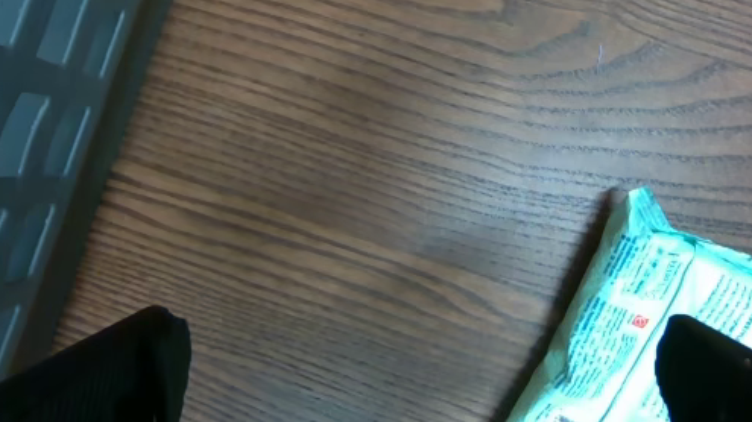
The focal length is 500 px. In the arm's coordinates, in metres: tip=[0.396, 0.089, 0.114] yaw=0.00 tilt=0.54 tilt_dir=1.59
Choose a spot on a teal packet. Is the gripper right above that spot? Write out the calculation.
Teal packet: at (664, 273)
Spot straight below the gripper: (419, 263)
Error right in the picture ≈ 0.092 m
Error up in the picture ≈ 0.000 m
Picture right, in the arm's axes = (cos(yaw), sin(yaw)) = (cos(0.00), sin(0.00)) = (1.000, 0.000)
Picture up, in the arm's axes = (-sin(yaw), cos(yaw)) = (0.000, 1.000)
Move = error right · picture right + error up · picture up = 0.092 · (1.000, 0.000) + 0.000 · (0.000, 1.000) = (0.092, 0.000) m
Goal = tip + move = (0.396, 0.089) + (0.092, 0.000) = (0.488, 0.089) m
Distance to move = √(0.092² + 0.000²) = 0.092 m
Lined up (within 0.02 m)? 0.092 ≥ 0.02, so no
